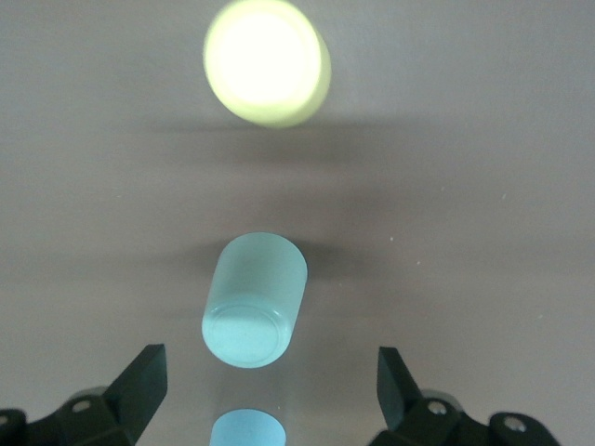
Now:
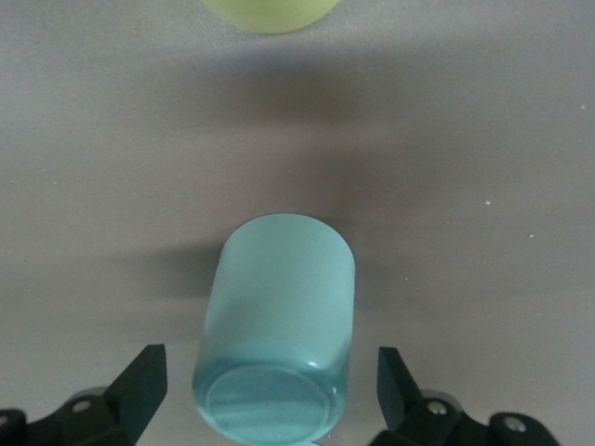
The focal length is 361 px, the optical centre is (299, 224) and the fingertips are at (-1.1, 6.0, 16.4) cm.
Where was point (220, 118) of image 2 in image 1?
[229, 166]
